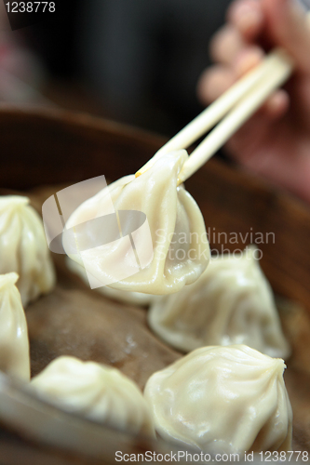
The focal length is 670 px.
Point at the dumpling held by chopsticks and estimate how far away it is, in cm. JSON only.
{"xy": [141, 232], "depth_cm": 22.7}
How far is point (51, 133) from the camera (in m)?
0.358
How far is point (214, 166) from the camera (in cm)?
35.9
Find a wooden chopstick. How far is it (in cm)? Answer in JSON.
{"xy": [212, 113], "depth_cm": 29.6}
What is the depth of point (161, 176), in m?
0.228
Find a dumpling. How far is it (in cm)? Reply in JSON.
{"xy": [222, 401], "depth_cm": 23.1}
